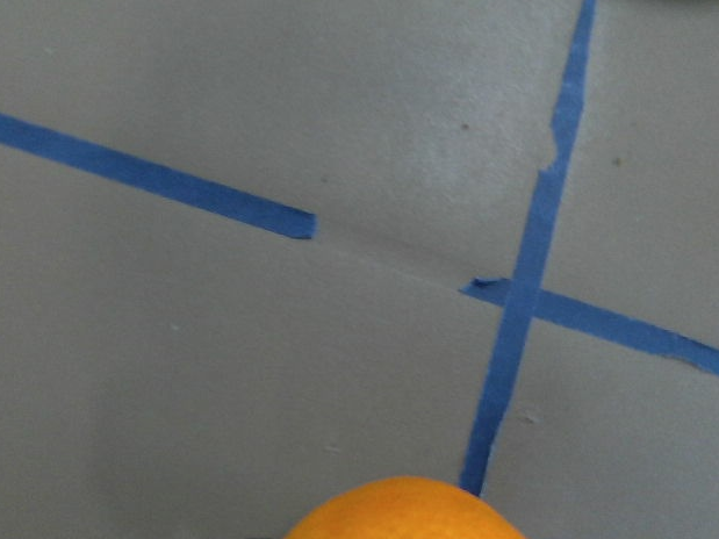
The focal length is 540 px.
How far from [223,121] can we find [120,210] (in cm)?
4.6

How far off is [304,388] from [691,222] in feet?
0.49

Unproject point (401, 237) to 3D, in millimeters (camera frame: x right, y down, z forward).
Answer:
(14, -11, 183)

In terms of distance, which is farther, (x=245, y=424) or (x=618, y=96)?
(x=618, y=96)

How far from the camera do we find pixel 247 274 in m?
0.18

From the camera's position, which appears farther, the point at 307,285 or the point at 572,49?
the point at 572,49

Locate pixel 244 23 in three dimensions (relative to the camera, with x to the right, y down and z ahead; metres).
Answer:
(-0.041, -0.088, 0.192)

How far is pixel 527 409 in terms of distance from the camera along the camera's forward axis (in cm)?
17.7

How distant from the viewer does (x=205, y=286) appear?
6.95 inches

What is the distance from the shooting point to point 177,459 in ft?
0.55

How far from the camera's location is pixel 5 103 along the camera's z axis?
0.18 metres

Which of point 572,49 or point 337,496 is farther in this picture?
point 572,49

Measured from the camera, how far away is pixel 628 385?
18.0 cm

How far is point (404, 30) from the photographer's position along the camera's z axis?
19.6 cm

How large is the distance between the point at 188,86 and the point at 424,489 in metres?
0.15

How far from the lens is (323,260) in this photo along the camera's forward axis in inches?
7.10

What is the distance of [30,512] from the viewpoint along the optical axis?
16.2cm

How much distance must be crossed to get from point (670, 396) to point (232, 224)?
159mm

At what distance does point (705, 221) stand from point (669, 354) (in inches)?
1.99

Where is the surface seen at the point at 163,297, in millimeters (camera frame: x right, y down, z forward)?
(-64, 9, 175)

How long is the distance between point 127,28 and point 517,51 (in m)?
0.14
